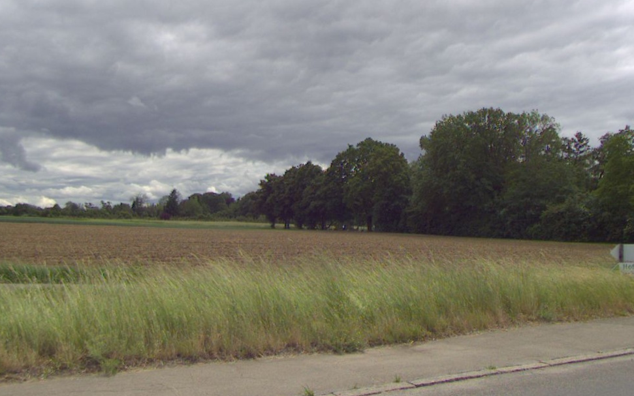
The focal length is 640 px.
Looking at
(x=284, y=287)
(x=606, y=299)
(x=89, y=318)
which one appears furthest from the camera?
(x=606, y=299)

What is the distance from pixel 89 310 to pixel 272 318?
2.24 meters

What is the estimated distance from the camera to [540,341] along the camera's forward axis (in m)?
8.22

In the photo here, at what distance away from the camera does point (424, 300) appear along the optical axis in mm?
9231

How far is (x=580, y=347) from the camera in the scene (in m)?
8.05

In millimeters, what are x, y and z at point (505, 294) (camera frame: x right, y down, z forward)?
(2959, 1476, 10403)

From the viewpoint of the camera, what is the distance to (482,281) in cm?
1023

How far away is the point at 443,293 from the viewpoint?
964 cm

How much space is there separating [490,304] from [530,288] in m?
1.18

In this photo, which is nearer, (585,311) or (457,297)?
(457,297)

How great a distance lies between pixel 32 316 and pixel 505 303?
702 centimetres

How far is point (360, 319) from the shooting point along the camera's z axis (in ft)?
28.0

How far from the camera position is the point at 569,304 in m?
10.9

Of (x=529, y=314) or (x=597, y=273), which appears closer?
(x=529, y=314)

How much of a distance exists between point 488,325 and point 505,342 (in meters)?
1.07

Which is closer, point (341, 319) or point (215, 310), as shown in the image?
point (215, 310)

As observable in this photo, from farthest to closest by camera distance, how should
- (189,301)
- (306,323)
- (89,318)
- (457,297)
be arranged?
(457,297)
(306,323)
(189,301)
(89,318)

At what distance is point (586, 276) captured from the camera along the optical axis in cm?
1175

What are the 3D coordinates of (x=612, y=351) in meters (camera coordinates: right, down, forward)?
(3.53, 1.77, 7.98)

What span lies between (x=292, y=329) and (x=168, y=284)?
1.58 meters

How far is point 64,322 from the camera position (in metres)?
6.56

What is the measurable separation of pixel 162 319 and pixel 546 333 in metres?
5.12

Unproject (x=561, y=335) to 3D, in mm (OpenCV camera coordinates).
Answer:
(3244, 1761, 8816)
